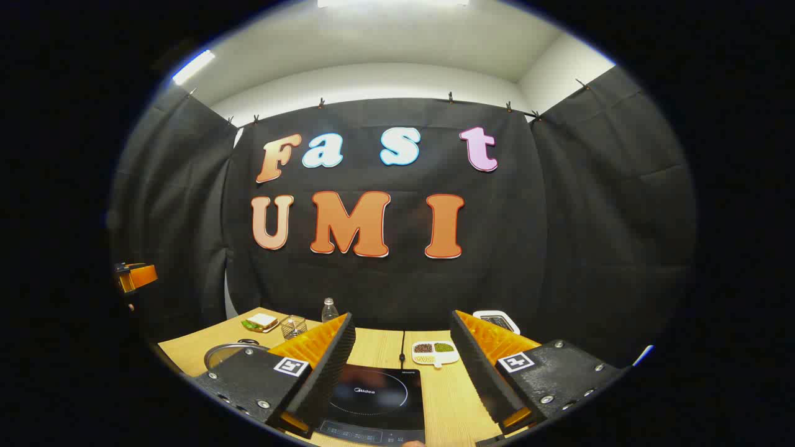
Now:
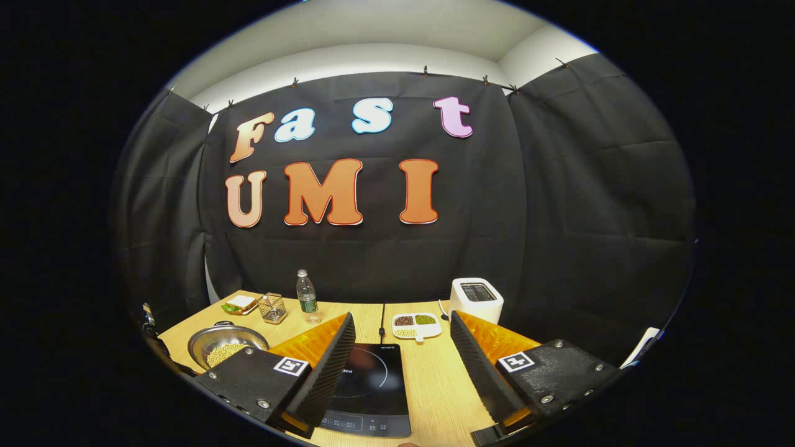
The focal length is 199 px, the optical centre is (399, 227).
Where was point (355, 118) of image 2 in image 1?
[383, 148]
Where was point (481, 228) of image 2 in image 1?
[503, 262]
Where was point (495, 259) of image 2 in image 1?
[515, 294]
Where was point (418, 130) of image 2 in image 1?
[444, 163]
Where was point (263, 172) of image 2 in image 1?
[290, 197]
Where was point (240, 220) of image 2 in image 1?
[264, 242]
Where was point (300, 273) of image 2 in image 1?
[327, 301]
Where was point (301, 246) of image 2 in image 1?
[326, 271]
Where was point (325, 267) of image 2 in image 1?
[350, 296]
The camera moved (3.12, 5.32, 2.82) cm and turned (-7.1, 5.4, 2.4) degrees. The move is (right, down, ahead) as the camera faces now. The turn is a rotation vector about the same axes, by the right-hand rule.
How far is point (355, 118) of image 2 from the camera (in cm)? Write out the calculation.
In image 1: (383, 148)
Lens distortion: too large to triangulate
Depth ≈ 79.7 cm
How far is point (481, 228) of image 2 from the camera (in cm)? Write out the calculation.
In image 1: (503, 262)
Lens distortion: too large to triangulate
Depth ≈ 84.6 cm
